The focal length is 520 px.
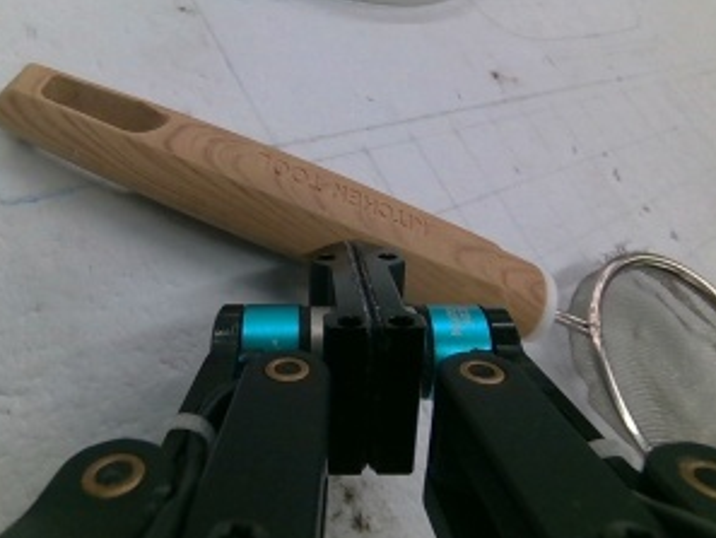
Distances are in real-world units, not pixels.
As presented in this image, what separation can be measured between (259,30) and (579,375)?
0.12m

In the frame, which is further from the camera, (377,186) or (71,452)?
(377,186)

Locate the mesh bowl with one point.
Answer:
(690,351)

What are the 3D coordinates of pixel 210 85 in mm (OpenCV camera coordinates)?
(-37, -46, 126)

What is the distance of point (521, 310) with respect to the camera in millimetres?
109

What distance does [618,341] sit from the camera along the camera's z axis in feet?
0.52

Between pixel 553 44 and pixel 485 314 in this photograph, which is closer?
pixel 485 314

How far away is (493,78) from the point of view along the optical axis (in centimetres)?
19.5

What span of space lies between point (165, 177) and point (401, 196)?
0.07 metres

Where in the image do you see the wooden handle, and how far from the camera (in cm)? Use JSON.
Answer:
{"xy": [249, 189], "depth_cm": 10.3}

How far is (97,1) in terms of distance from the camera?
0.12 metres

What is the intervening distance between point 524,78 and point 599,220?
63 millimetres

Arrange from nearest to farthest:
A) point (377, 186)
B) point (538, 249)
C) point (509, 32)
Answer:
1. point (377, 186)
2. point (538, 249)
3. point (509, 32)

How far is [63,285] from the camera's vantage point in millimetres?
88

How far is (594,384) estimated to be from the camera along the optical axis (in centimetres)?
13.0

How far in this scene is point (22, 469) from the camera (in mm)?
73

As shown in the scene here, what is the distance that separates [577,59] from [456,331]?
0.657ft

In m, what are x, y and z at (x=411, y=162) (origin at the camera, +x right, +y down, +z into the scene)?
(0.015, -0.030, 0.151)

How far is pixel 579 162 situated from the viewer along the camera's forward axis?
0.20 metres
